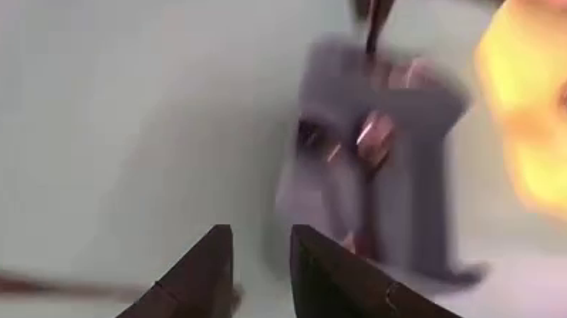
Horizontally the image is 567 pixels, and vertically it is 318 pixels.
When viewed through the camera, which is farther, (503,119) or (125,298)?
(503,119)

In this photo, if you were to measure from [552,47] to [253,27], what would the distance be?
37.8cm

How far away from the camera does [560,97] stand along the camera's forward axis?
0.588 meters

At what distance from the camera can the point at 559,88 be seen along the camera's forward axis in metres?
0.597

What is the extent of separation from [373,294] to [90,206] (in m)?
0.294

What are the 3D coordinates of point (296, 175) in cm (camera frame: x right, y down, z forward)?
(1.0, 1.4, 39.9)

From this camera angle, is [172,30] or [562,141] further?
[562,141]

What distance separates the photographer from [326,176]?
0.408 metres

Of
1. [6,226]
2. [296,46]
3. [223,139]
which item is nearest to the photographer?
[6,226]

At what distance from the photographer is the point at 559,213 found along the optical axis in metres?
0.478

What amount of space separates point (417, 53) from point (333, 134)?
19.0 centimetres

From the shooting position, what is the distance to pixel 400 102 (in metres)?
0.430

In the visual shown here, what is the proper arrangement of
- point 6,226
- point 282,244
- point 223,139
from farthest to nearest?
1. point 223,139
2. point 282,244
3. point 6,226

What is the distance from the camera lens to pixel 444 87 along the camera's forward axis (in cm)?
41.3

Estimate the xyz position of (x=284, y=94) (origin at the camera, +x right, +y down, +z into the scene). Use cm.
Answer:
(0.0, -6.2, 45.1)

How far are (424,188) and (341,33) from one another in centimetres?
21.2

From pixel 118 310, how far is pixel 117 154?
124mm

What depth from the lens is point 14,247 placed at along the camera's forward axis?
289mm

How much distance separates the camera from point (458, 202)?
44.3 centimetres

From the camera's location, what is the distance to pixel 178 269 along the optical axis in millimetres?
79

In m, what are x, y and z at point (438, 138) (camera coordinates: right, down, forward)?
(0.134, -0.018, 0.424)

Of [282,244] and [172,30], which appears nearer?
[282,244]

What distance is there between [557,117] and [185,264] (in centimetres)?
58.5
